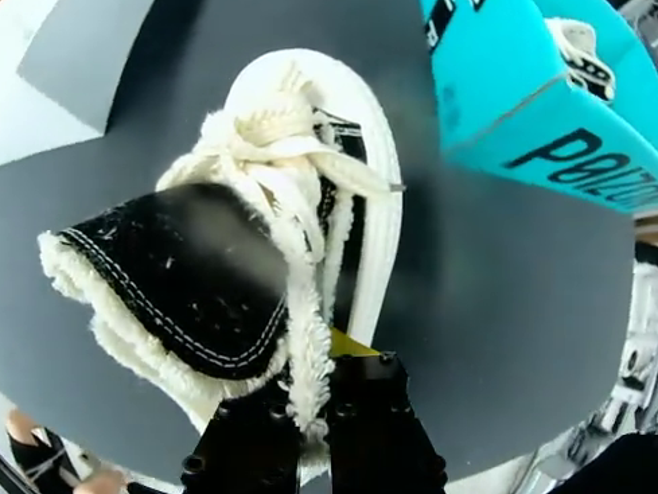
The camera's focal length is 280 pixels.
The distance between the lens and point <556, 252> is 25 centimeters.
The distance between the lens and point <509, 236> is 24 centimeters.
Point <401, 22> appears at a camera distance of 24 centimeters.
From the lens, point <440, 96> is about 23 centimeters away.
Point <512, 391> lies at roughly 24 centimeters from the camera.
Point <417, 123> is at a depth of 24 centimeters.
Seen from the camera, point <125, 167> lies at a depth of 21 centimeters.
